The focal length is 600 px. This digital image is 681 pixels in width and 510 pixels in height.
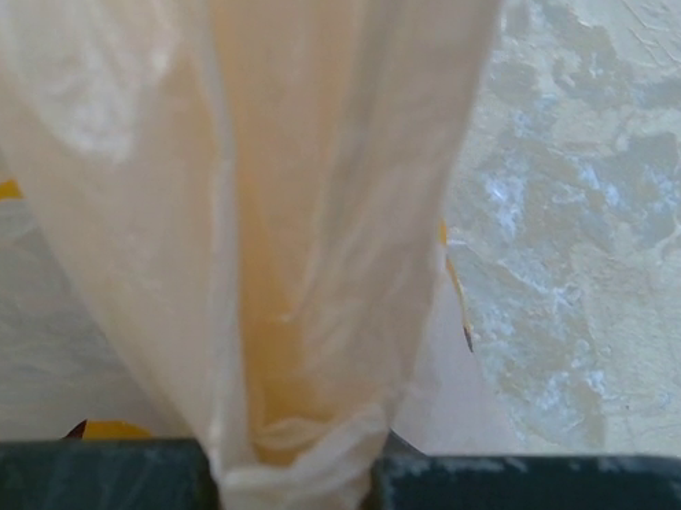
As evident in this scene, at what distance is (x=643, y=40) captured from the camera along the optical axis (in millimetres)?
230

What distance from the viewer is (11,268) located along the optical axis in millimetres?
200

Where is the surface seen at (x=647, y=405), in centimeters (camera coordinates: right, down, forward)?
(10.2, 5.0, 20.4)

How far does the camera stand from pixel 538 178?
0.217 metres

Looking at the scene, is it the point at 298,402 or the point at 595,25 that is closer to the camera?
the point at 298,402

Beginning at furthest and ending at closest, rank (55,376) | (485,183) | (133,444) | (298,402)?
1. (485,183)
2. (55,376)
3. (298,402)
4. (133,444)

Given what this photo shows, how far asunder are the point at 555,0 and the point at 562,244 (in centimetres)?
9.5

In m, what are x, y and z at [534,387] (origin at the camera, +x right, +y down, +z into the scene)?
(0.064, 0.044, 0.203)

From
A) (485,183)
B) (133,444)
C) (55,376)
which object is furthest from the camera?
(485,183)

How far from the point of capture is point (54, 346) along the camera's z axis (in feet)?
0.645

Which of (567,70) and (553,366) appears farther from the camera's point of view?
(567,70)

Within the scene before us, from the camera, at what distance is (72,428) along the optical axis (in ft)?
0.628

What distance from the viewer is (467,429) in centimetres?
19.8

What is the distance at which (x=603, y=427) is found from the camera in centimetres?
20.2

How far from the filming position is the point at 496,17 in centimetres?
22.2

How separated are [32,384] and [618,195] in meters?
0.214

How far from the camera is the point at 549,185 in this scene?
217 millimetres

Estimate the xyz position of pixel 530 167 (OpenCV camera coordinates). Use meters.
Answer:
(0.067, -0.031, 0.217)

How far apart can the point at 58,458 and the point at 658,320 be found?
216mm

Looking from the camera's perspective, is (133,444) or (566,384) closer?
(133,444)

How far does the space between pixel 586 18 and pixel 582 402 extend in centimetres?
14.2
